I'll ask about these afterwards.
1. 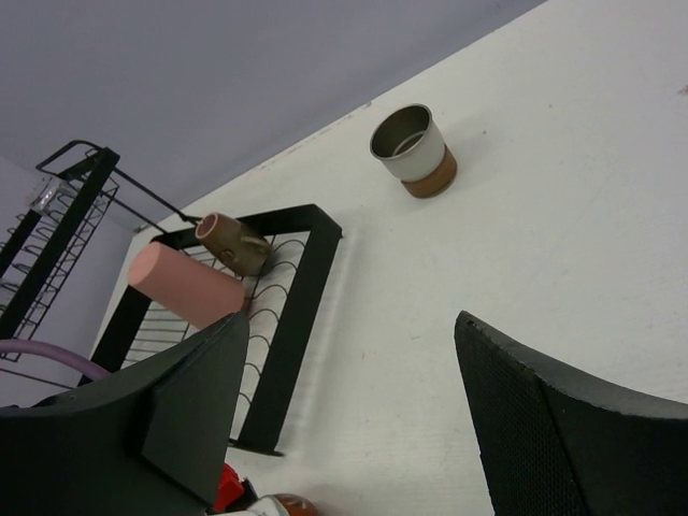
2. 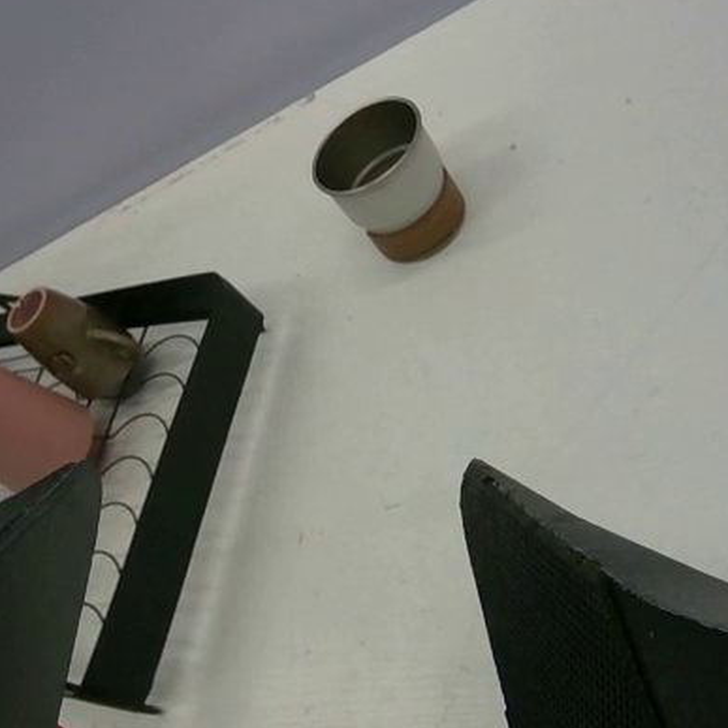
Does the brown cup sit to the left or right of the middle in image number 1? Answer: left
